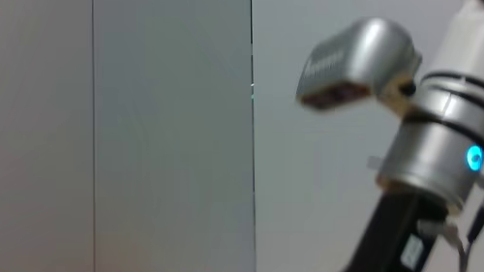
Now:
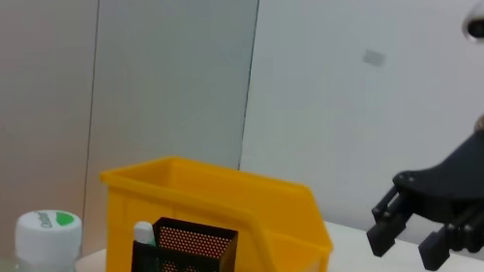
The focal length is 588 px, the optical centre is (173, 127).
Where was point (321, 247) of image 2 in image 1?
out of view
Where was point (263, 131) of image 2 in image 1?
[275, 250]
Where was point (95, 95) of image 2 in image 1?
[96, 236]
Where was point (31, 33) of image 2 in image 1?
[26, 182]
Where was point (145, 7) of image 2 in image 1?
[140, 140]
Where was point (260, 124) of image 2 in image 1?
[271, 243]
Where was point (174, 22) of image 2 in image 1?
[171, 151]
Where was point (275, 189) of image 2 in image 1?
out of view
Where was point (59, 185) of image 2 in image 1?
out of view
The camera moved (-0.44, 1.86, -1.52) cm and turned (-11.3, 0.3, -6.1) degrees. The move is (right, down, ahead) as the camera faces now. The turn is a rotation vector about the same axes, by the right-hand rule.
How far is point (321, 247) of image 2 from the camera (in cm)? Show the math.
In image 1: out of view, so can't triangulate
Depth by eye ≈ 63.4 cm
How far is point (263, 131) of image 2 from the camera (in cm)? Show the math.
In image 1: (275, 250)
Lens distortion: small
With the camera's turn undone = (275, 250) rotated by (11.3, -0.3, 6.1) degrees = (262, 142)
Shift in y = 142 - 131 = 11 px
Pixels from centre = 142 - 127 = 15 px
Depth = (focal length × move down - pixels from centre × move ahead) / shift = (588 × 1.86 - 15 × (-1.52)) / 11 = (1093.68 - (-22.8)) / 11 = 1116.48 / 11 = 101.5 cm
